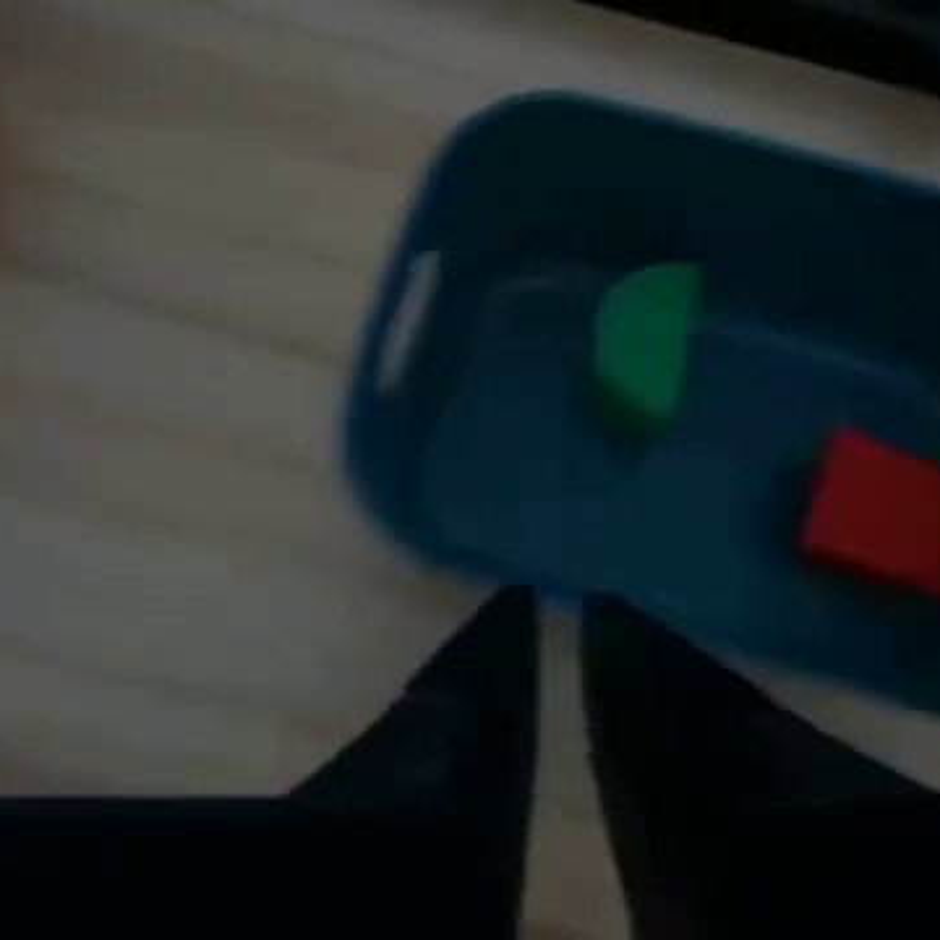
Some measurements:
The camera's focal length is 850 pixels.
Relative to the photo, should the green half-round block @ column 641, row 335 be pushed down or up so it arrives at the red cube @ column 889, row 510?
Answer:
down
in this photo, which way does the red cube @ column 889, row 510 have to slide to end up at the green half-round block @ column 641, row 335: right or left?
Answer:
left
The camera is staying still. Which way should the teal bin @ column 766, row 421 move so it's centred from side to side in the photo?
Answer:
left
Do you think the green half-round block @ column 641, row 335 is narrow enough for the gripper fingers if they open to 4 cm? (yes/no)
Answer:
Yes
